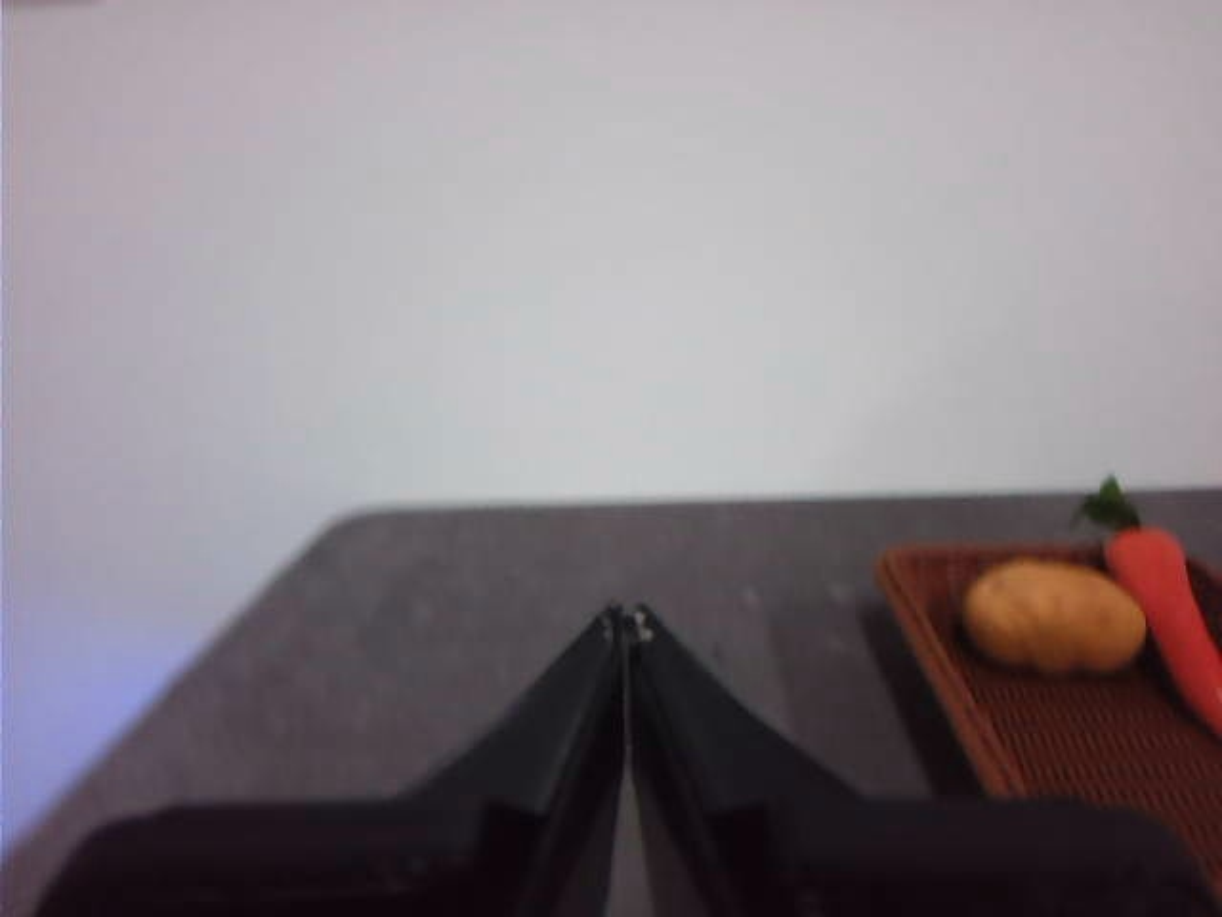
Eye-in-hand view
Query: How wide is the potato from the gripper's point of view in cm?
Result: 6.1cm
